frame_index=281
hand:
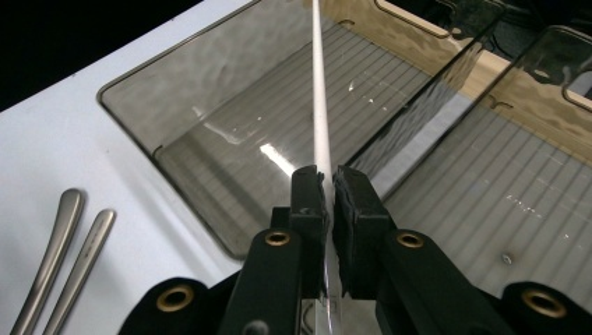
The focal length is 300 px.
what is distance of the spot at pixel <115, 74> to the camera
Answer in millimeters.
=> 319 mm
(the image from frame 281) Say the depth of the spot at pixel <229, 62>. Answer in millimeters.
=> 263 mm
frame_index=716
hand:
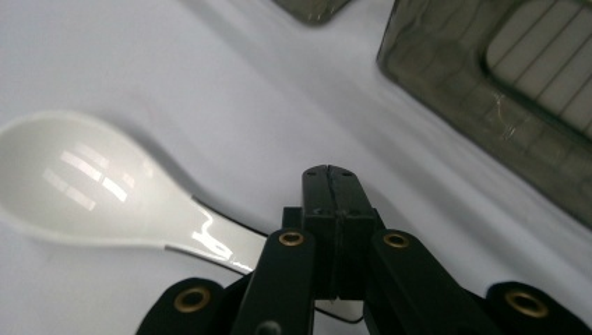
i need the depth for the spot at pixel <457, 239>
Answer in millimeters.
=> 104 mm
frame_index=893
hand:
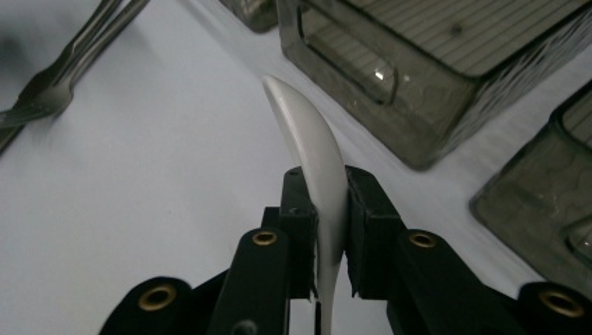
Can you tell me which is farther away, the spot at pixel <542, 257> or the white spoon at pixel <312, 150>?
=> the spot at pixel <542, 257>
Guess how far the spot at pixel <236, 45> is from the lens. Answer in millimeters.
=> 259 mm
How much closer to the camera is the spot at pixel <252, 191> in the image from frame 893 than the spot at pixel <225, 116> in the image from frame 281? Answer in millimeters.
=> 92 mm
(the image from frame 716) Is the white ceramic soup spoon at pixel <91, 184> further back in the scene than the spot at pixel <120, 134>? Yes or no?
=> no
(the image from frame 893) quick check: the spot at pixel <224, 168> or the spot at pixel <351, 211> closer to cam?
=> the spot at pixel <351, 211>
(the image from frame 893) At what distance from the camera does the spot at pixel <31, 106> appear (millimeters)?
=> 226 mm
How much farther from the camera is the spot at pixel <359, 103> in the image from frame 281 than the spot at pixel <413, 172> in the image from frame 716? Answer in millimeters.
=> 165 mm
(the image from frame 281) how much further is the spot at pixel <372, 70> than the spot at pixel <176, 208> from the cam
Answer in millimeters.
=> 58 mm
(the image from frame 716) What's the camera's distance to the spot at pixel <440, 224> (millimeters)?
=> 107 mm
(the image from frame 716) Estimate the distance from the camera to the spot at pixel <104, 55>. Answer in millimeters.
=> 139 mm
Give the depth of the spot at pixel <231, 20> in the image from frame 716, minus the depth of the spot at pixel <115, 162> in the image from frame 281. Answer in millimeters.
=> -122 mm
